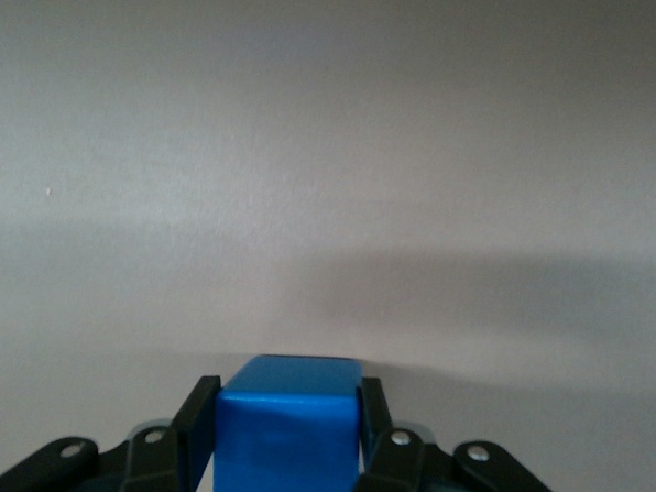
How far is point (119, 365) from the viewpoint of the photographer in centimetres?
19.6

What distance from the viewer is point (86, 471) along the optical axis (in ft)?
0.34

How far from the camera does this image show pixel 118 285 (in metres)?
0.20

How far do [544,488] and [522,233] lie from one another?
106 millimetres

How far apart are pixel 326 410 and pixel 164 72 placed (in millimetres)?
160

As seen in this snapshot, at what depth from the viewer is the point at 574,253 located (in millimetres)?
175

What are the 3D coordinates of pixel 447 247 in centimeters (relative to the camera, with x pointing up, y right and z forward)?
(0.0, 5.0, 18.0)

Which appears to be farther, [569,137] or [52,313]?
[52,313]

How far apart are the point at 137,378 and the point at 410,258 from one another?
5.36 inches

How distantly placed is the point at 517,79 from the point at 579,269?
0.08 meters

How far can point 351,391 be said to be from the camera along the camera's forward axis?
0.14 m

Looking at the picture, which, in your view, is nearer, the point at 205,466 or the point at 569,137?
the point at 205,466

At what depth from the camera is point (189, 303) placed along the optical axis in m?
0.19

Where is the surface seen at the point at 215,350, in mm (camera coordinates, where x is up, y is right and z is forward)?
(-47, -51, 191)

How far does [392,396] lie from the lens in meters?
0.18

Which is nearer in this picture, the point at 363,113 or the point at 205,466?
the point at 205,466

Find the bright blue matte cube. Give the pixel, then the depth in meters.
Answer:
(287,432), 0.137 meters

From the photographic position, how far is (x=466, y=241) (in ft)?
0.59
